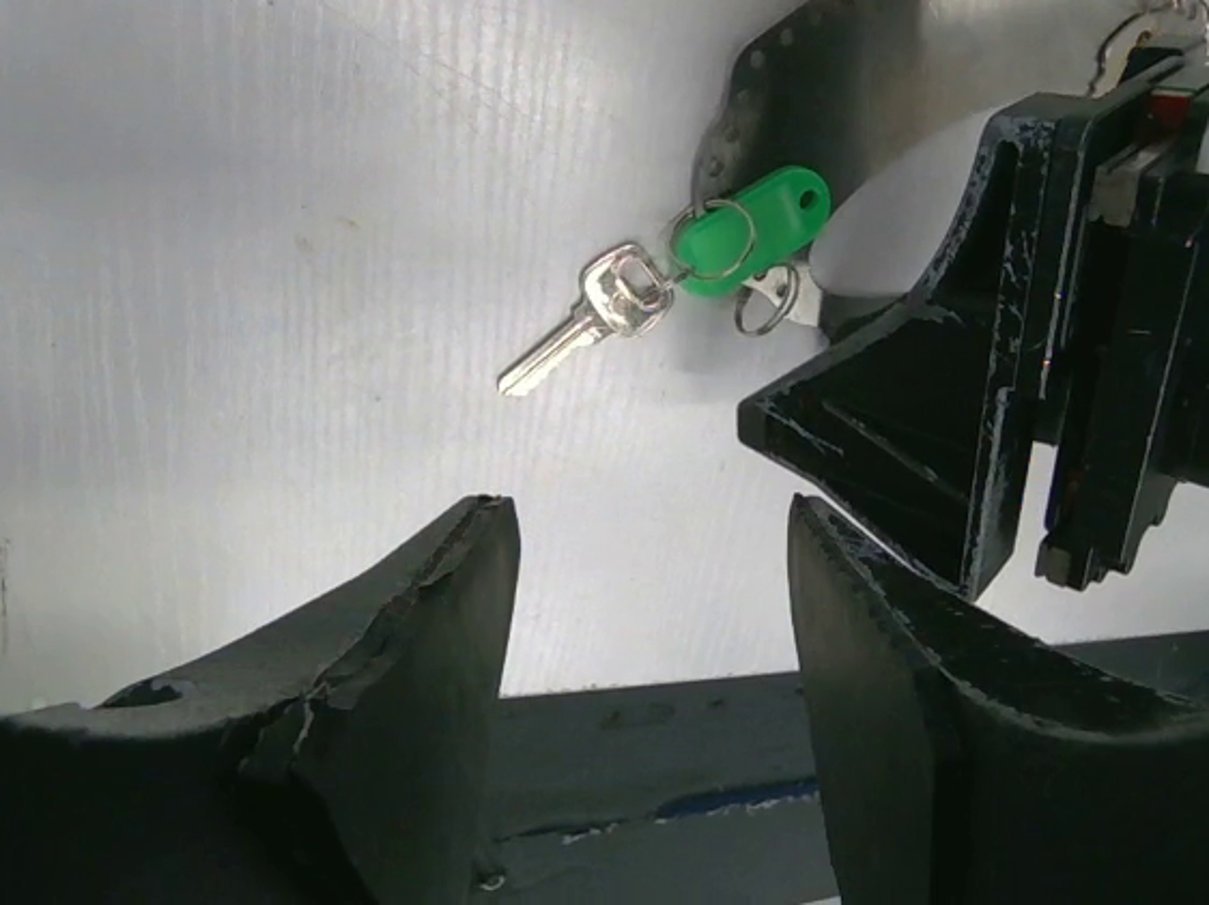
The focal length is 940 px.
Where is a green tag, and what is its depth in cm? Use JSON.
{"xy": [730, 248], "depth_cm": 24.9}
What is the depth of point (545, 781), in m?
0.31
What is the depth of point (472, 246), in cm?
23.4
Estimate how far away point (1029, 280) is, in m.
0.16
